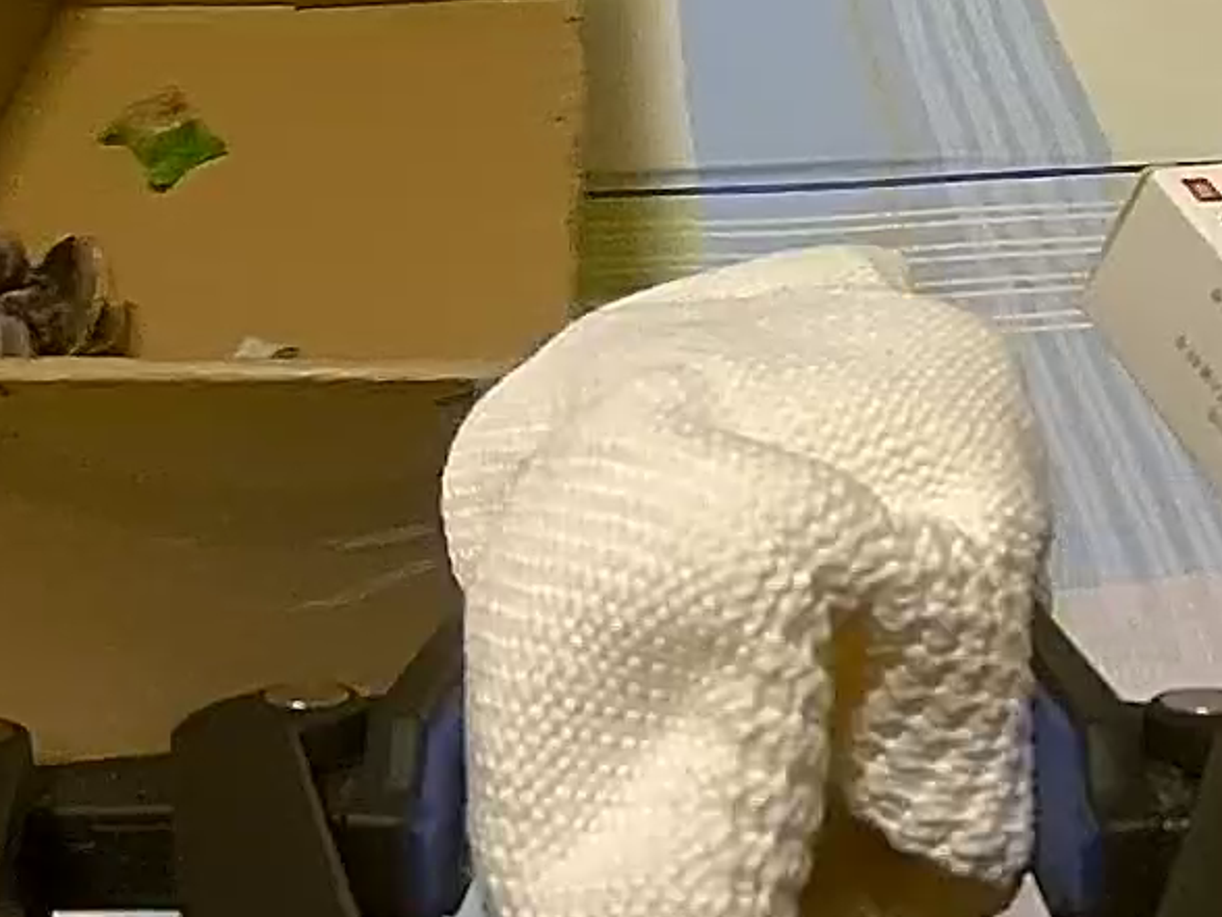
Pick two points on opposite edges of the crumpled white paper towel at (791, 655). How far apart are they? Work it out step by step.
Physical size ≈ 4.4 cm
Edges: (464, 683), (1029, 635)
Size in the image = √((1029 − 464)² + (683 − 635)²) = 567 px
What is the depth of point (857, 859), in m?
0.124
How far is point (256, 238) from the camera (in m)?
0.474
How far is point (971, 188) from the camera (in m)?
0.523
